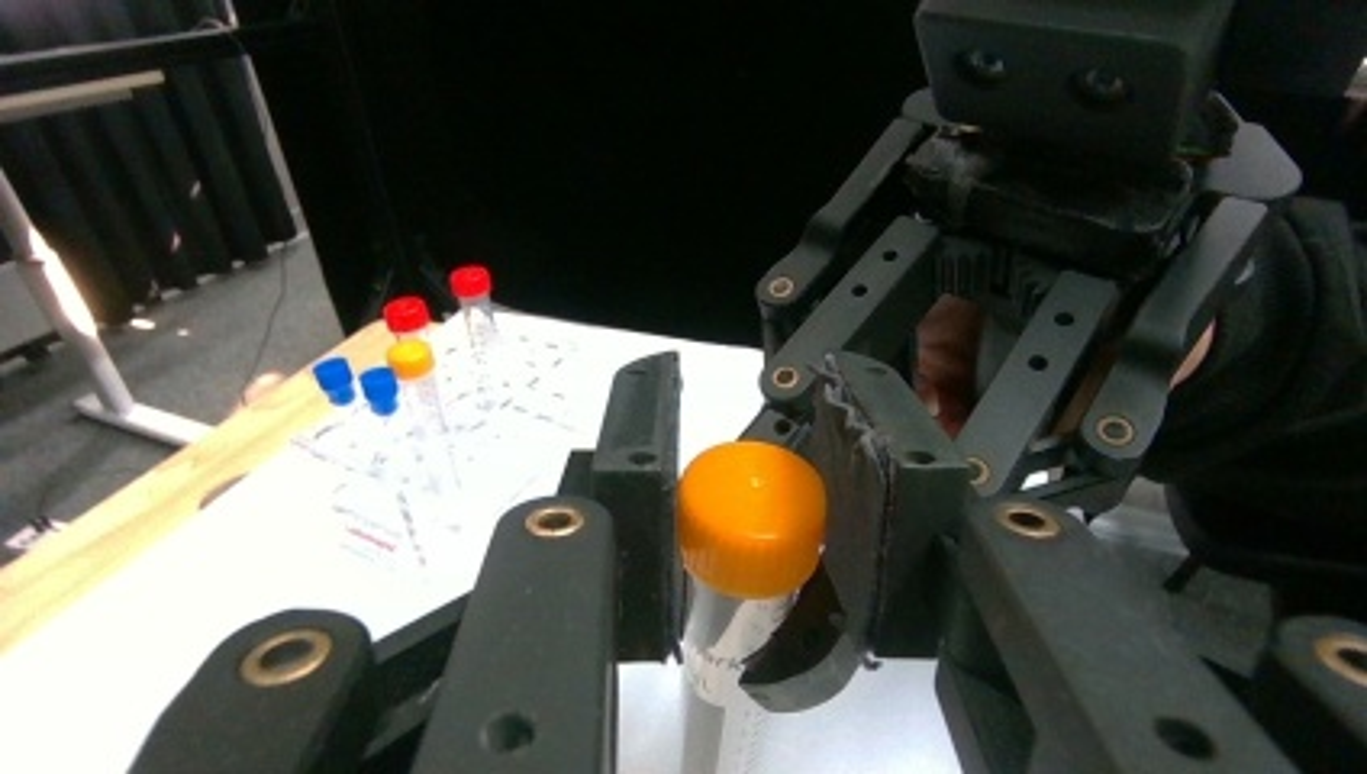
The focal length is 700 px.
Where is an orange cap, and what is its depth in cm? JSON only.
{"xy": [752, 491], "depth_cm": 8.7}
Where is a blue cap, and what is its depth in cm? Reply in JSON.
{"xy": [330, 369], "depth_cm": 33.2}
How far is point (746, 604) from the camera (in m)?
0.09
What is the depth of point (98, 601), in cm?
36.6
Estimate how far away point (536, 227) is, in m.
1.20
